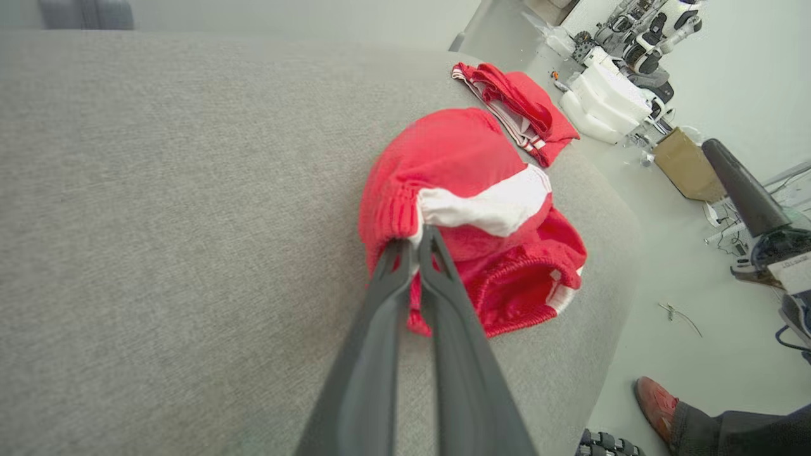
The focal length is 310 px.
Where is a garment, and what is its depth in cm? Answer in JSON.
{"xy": [516, 100], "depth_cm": 42.3}
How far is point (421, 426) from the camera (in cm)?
17.2
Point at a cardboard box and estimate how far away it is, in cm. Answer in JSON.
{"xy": [682, 162], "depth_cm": 185.4}
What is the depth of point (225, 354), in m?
0.145
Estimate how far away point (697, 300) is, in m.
1.178
